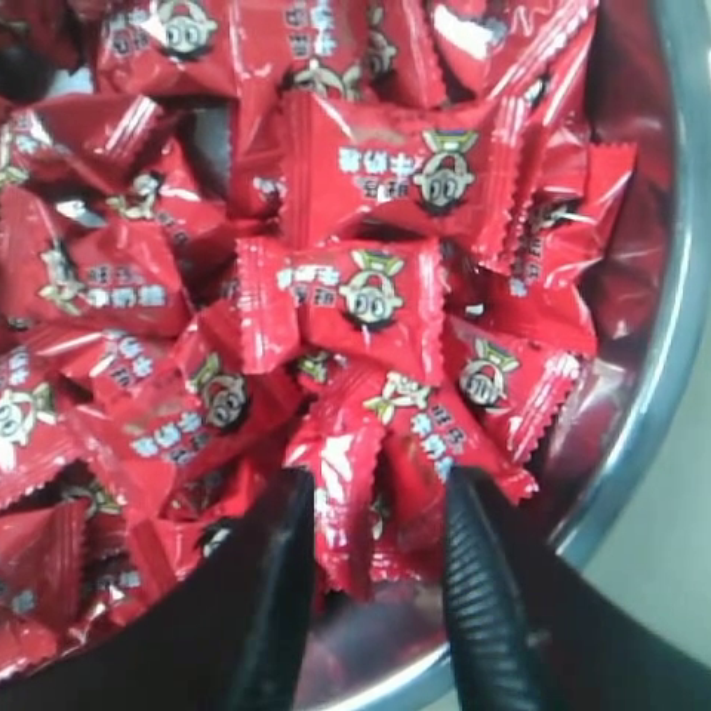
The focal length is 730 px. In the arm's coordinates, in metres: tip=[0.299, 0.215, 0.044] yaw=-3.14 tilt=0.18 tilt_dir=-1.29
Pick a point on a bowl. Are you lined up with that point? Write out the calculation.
Bowl: at (378, 655)
Spot straight below the gripper: (384, 474)
Offset right in the picture ~ 0.000 m
Offset up in the picture ~ -0.046 m
Picture right, in the arm's axes = (cos(yaw), sin(yaw)) = (cos(-3.14), sin(-3.14)) = (-1.000, -0.002)
Picture up, in the arm's axes = (-sin(yaw), cos(yaw)) = (0.002, -1.000)
Move = offset right * picture right + offset up * picture up = 0.000 * (-1.000, -0.002) + (-0.046) * (0.002, -1.000) = (0.000, 0.046) m
New position = tip + move = (0.299, 0.215) + (0.000, 0.046) = (0.299, 0.261) m
Length of the move = sqrt(0.000**2 + 0.046**2) = 0.046 m
Lined up (within 0.02 m)? 0.046 >= 0.02, so no
